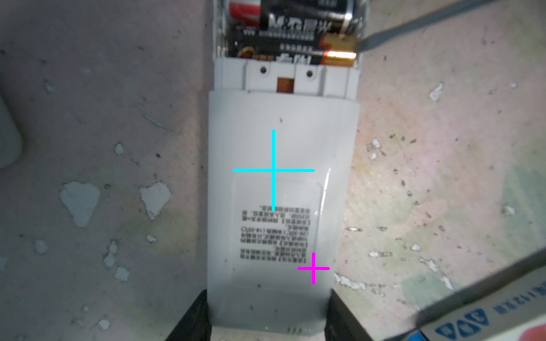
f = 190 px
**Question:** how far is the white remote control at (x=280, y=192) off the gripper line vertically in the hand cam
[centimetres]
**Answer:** up 5.3cm

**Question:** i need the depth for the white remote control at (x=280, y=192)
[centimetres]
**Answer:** 7.2cm

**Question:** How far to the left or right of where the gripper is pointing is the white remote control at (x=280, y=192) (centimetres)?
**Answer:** right 0.7cm

